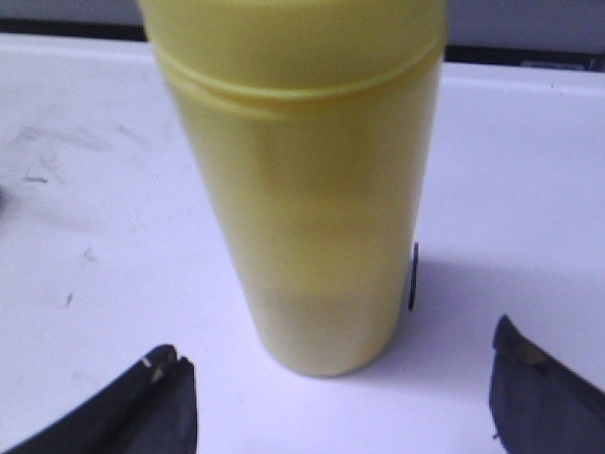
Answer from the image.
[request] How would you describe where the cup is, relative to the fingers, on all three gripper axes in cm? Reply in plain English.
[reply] 0.7cm left, 6.2cm up and 0.3cm back in the hand's frame.
